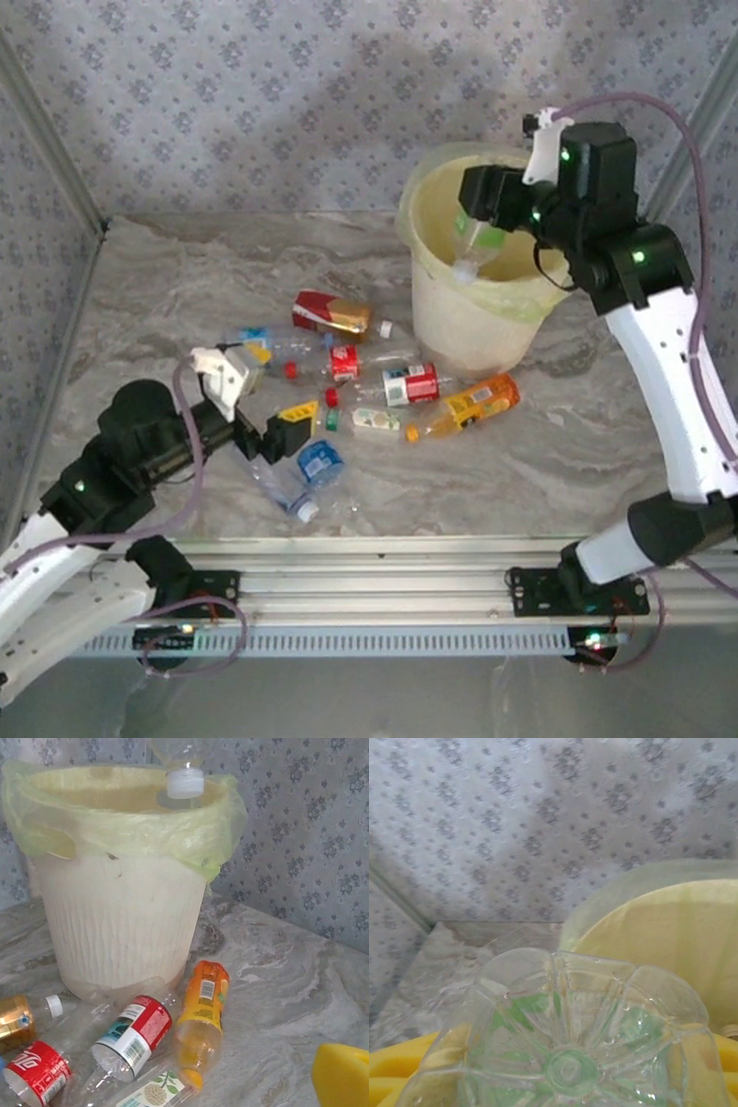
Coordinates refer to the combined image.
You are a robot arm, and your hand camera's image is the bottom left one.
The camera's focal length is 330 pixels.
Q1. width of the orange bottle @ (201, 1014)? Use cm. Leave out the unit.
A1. 5.8

